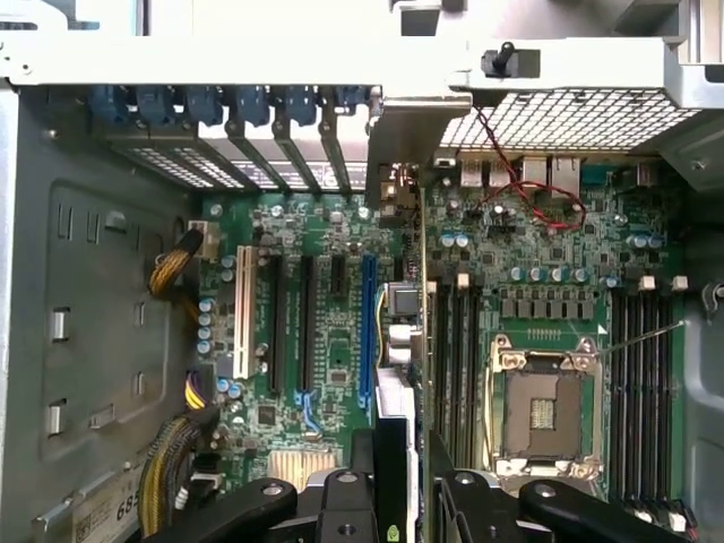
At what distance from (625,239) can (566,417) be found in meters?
0.12

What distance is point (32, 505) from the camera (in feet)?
0.56

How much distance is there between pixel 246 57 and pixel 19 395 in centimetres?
14.7

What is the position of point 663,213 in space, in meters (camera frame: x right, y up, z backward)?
(0.200, 0.042, -0.292)

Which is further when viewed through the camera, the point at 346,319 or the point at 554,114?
the point at 346,319

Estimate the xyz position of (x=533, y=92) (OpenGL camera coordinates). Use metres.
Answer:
(0.059, 0.063, -0.151)

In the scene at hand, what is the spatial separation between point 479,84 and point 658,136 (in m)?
0.14

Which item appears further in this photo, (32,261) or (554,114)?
(554,114)

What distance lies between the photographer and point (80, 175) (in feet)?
0.63

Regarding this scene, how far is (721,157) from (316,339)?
0.797ft

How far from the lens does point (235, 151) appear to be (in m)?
0.22

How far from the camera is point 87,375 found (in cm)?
20.1

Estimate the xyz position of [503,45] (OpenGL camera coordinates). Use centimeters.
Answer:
(4.5, 7.3, -14.0)

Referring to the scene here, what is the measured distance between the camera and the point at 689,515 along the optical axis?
0.28 m

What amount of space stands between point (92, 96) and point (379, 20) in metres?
0.22

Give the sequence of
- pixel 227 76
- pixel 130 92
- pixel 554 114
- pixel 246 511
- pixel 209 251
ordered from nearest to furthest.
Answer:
pixel 246 511 → pixel 227 76 → pixel 130 92 → pixel 554 114 → pixel 209 251

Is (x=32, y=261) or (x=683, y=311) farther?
(x=683, y=311)

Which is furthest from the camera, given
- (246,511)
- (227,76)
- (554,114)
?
(554,114)

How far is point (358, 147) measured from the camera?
0.21 meters

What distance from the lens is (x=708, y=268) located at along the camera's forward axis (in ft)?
0.89

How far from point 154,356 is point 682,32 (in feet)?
1.23

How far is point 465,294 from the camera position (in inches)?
11.43

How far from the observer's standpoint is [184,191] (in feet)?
0.95
